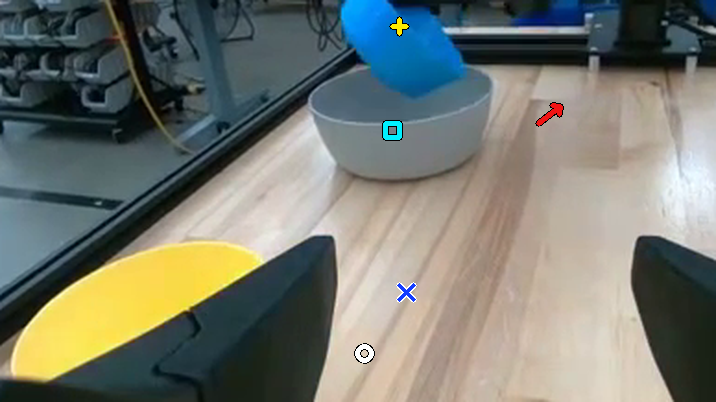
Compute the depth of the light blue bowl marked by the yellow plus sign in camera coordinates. 17.5 inches
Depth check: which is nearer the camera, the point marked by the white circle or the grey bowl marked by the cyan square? the point marked by the white circle
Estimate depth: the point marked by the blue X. 14.4 inches
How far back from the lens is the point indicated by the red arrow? 22.7 inches
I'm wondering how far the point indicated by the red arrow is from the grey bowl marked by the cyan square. 8.6 inches
